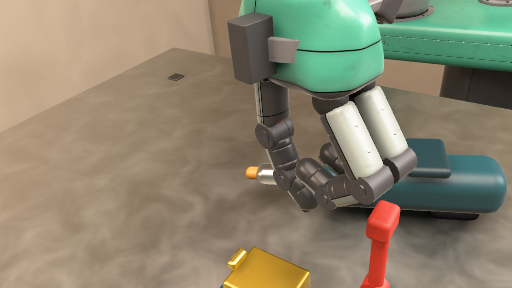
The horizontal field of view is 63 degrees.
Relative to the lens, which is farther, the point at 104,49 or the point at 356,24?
the point at 104,49

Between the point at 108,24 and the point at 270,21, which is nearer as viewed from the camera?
the point at 270,21

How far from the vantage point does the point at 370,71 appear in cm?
20.9

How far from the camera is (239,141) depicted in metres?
0.59

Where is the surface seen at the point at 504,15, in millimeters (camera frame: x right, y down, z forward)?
(484, -250, 819)

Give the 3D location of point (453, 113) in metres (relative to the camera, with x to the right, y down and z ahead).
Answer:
(0.287, -0.044, 0.612)

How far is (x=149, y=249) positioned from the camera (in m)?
0.43

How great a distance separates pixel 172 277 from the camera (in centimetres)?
40.1

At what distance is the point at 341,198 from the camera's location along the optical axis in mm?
238

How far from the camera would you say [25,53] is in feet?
5.97

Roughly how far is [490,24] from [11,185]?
838mm

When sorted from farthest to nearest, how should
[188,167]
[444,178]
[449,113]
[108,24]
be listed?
1. [108,24]
2. [449,113]
3. [188,167]
4. [444,178]

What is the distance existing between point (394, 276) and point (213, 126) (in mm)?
348

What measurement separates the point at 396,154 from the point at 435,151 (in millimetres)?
213

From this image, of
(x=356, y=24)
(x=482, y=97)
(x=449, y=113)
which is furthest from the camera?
(x=482, y=97)

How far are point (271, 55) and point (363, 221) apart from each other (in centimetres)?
28.4

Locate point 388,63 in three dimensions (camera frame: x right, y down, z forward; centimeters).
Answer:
(70.1, -42.6, 222.5)

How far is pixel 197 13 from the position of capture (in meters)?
2.65

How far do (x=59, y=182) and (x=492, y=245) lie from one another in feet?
1.65

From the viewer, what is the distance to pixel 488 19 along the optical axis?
80.7 cm

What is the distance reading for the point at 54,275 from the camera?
0.41 meters

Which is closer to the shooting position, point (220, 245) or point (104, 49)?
point (220, 245)

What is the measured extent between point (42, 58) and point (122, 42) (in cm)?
45.0
